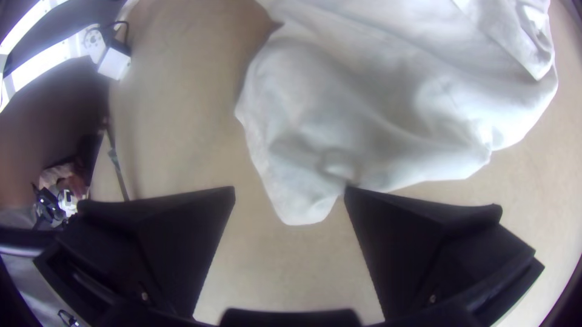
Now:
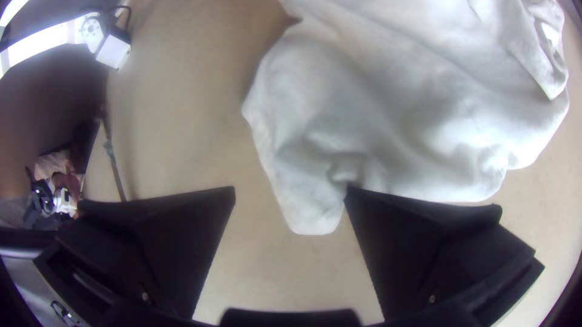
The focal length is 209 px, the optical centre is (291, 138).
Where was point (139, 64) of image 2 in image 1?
[139, 75]
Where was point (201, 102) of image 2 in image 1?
[198, 107]
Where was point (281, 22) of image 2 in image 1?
[266, 27]
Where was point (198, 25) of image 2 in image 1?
[193, 35]
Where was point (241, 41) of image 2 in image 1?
[233, 48]
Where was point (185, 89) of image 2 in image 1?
[183, 96]
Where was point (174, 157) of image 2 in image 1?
[175, 161]
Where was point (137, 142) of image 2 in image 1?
[139, 149]
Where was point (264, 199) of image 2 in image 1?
[258, 195]
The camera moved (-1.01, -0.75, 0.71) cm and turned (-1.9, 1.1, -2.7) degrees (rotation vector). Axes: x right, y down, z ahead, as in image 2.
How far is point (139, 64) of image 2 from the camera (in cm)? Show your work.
In image 1: (139, 75)
Lens distortion: too large to triangulate
Depth by eye ≈ 24.4 cm
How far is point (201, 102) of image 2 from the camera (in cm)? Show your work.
In image 1: (198, 107)
Lens distortion: too large to triangulate
Depth by eye ≈ 17.7 cm
